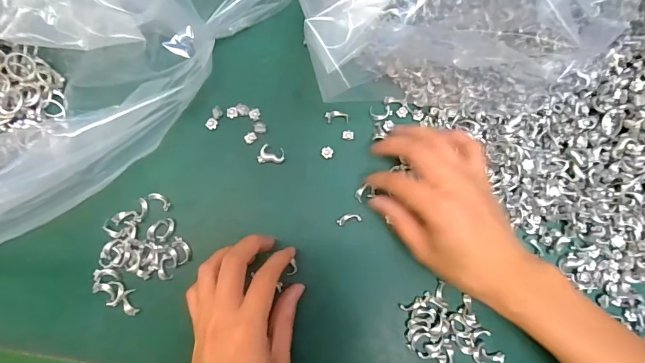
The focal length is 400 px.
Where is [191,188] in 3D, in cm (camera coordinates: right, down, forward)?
(-10.8, 0.5, 32.5)

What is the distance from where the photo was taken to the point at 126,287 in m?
0.307

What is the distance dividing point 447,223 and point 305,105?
0.514 ft

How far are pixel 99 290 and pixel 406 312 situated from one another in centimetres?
24.0

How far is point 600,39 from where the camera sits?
328 mm

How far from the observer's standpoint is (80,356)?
0.296m

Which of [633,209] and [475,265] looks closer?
[475,265]

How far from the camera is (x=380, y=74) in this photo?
0.344 meters

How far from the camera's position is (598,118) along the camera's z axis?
33.0cm

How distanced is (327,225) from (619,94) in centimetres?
26.4

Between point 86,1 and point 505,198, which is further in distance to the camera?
point 505,198

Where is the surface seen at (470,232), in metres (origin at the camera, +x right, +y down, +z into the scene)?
(0.095, 0.033, 0.255)

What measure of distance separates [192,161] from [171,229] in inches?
2.27

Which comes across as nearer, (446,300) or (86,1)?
(86,1)

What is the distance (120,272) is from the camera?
308 millimetres

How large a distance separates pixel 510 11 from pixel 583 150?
13.1 cm

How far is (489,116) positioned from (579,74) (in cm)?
8.1

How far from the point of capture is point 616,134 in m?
0.328

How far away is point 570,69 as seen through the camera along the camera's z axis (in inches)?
12.90

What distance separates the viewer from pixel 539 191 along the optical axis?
0.325 metres

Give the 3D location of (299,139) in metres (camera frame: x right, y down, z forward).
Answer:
(-0.020, -0.035, 0.334)
